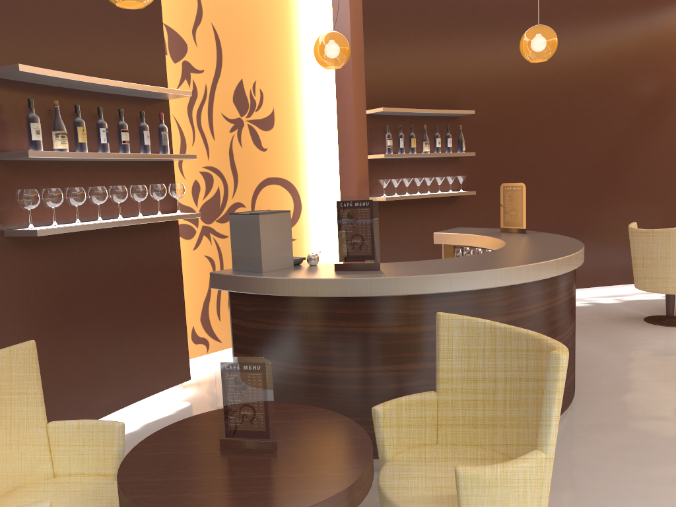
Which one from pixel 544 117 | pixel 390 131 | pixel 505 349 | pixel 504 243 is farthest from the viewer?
pixel 544 117

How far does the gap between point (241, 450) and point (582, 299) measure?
6.18 metres

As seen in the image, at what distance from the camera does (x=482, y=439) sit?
8.09ft

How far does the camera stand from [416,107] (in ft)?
20.5

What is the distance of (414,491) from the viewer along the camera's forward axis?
2146mm

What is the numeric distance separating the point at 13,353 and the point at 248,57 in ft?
13.6

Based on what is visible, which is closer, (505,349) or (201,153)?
(505,349)

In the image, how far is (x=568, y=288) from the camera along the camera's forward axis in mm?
3656

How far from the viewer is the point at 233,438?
208 centimetres

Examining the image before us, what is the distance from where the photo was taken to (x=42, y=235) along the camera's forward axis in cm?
318

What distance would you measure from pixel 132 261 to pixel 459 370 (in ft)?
8.40

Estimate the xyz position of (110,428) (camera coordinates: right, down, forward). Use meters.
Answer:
(-0.91, 0.70, 2.34)

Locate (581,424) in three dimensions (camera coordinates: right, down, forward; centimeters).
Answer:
(154, 108, 371)

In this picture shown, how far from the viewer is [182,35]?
17.1ft

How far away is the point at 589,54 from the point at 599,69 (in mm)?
224

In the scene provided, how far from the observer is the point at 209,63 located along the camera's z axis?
5.43 m

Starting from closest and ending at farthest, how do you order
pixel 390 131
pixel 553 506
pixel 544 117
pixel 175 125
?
pixel 553 506
pixel 175 125
pixel 390 131
pixel 544 117

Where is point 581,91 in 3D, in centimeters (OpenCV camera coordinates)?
(296, -196, 709)

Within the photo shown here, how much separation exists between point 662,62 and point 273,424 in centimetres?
734

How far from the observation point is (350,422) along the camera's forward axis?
7.41 ft

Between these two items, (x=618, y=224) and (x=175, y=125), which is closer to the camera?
(x=175, y=125)

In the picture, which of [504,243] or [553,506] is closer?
[553,506]

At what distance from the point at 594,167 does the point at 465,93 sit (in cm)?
202
